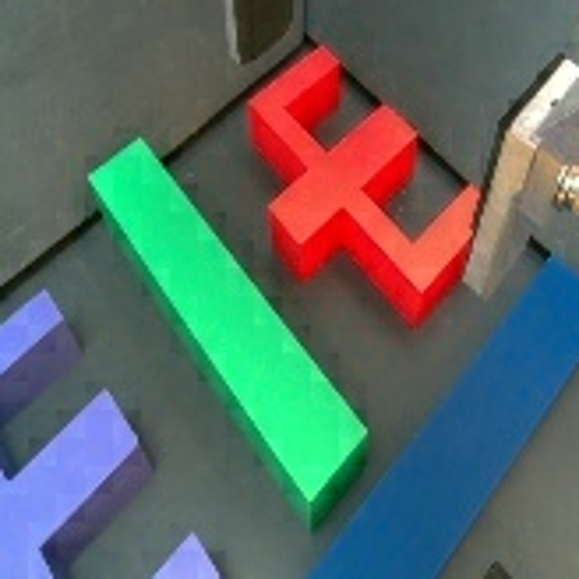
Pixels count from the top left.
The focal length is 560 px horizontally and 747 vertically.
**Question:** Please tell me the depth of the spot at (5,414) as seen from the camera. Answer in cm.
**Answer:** 30.8

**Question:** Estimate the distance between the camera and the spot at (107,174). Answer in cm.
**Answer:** 33.6

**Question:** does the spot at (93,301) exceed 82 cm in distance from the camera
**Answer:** Nope.

